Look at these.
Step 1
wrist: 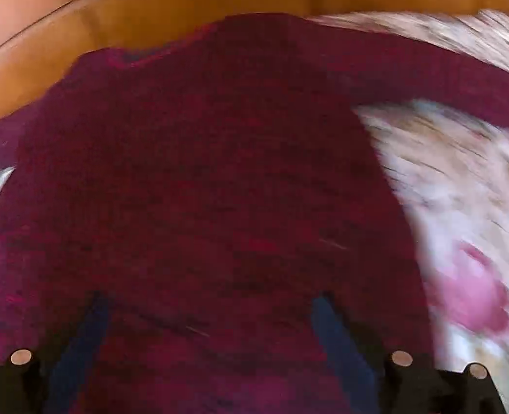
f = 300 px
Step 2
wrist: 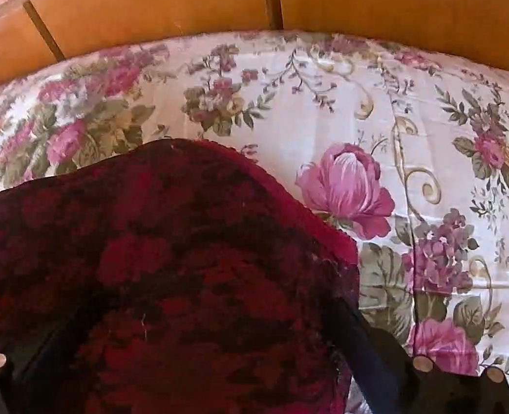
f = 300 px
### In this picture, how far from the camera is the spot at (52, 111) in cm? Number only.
25.6

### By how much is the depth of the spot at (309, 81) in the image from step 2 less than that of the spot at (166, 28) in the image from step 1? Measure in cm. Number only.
24.7

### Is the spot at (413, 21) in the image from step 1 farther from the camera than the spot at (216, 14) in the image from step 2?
yes

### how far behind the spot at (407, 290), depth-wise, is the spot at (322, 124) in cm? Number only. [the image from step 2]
5.9

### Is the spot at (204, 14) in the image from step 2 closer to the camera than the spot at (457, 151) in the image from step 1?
no

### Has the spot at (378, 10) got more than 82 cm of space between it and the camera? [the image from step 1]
no

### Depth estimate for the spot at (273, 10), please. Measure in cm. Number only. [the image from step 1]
46.1

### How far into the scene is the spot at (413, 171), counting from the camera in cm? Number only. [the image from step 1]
25.1

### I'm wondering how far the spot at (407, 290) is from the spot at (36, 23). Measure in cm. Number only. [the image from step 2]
60.2

